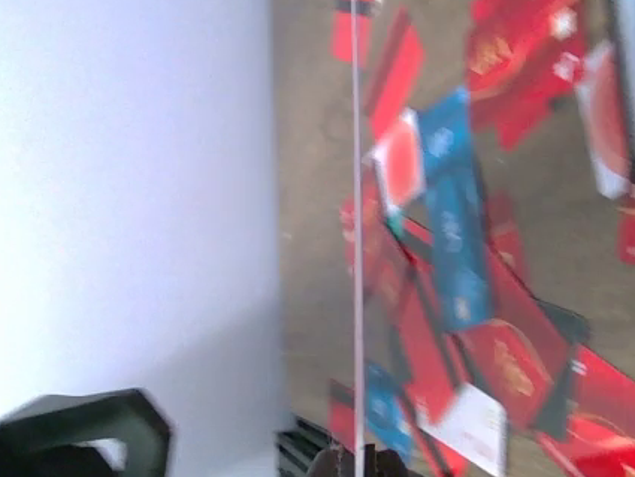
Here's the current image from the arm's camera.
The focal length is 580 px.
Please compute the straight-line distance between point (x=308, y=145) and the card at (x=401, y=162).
0.232 m

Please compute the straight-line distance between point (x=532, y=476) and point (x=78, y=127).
0.690 m

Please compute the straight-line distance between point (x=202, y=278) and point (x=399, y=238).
0.439 m

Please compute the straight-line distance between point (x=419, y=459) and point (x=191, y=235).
0.497 m

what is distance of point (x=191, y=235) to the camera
0.775 m

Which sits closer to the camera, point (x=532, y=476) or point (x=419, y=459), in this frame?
Point (x=532, y=476)

